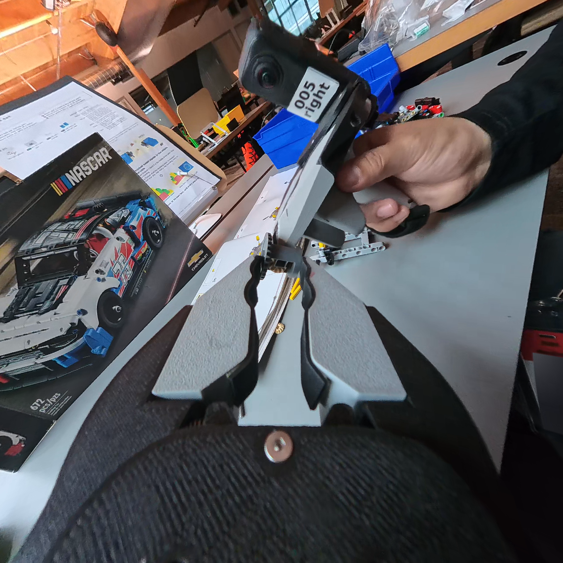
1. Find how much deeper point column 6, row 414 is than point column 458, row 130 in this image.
16.8 cm
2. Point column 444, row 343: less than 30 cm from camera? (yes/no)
yes
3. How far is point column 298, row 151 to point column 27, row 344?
63.5 cm
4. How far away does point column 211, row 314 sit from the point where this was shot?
9.0 cm
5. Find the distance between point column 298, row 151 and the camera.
58.6 cm
